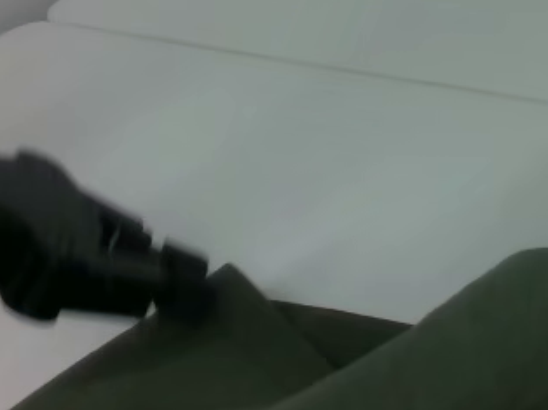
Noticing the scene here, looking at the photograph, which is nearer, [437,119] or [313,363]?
[313,363]

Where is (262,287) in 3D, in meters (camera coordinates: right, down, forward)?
(-0.005, 0.034, 0.449)

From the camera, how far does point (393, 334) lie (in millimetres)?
382

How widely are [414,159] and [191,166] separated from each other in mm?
130

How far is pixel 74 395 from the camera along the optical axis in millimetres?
399

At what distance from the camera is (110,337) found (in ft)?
1.517

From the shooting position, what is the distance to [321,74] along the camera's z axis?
584 millimetres

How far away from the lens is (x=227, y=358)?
39.4 centimetres

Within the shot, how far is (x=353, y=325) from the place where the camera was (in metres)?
0.392

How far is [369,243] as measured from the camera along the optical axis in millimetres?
443

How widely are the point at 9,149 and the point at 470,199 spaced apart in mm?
323

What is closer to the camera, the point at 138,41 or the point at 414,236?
the point at 414,236

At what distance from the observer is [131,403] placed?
38.6 cm

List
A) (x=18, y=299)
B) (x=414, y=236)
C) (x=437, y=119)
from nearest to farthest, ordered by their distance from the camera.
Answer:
(x=18, y=299) < (x=414, y=236) < (x=437, y=119)

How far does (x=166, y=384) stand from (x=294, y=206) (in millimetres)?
124

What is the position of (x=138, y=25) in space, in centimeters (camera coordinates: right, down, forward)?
(-9.4, -12.5, 74.5)

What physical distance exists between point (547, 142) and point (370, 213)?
83mm

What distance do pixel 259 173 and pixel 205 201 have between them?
1.16 inches

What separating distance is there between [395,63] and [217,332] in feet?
0.709

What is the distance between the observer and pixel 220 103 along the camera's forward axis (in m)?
0.603

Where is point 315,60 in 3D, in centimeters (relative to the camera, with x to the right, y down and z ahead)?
(2.3, -8.3, 60.0)

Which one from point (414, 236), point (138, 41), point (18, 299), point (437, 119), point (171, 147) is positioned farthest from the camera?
point (138, 41)

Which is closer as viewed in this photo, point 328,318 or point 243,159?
point 328,318
